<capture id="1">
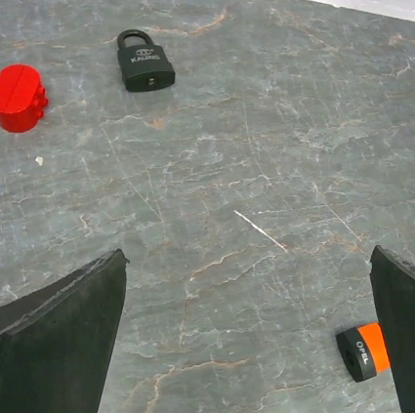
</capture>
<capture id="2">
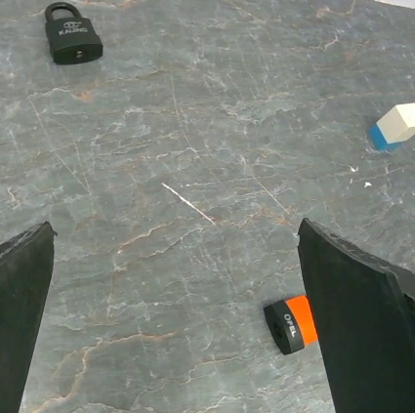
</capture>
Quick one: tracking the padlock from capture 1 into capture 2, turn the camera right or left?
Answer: left
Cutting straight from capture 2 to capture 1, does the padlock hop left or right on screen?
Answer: right
